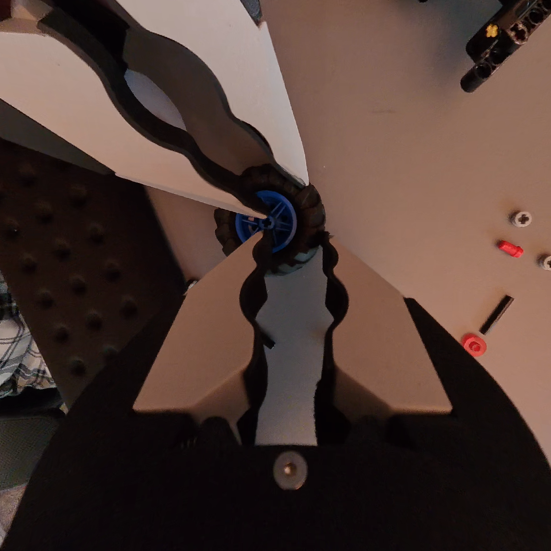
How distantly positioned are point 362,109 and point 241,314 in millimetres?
126

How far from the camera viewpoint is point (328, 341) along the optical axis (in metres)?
0.080

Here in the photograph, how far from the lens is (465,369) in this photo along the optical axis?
69mm

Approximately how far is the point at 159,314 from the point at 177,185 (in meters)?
0.054

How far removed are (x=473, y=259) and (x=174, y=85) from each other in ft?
0.611

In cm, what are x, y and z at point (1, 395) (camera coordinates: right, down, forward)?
(-29.7, 13.0, 34.7)

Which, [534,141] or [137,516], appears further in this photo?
[534,141]

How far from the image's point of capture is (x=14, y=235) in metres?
0.175

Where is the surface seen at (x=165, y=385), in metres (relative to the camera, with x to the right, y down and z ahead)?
(-0.024, 0.025, 0.070)

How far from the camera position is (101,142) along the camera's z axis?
0.327 ft

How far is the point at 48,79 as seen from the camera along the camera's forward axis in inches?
3.33

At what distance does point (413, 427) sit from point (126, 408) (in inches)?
2.35

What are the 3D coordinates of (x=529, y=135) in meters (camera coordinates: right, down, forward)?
(0.124, -0.068, 0.132)

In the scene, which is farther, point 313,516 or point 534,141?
point 534,141

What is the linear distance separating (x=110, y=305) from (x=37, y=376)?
25.3 cm

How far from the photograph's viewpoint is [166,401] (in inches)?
2.61

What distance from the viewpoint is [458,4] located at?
0.424ft

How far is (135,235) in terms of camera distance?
0.541 feet

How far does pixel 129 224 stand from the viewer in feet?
0.540

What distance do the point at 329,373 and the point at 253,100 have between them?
0.091 metres
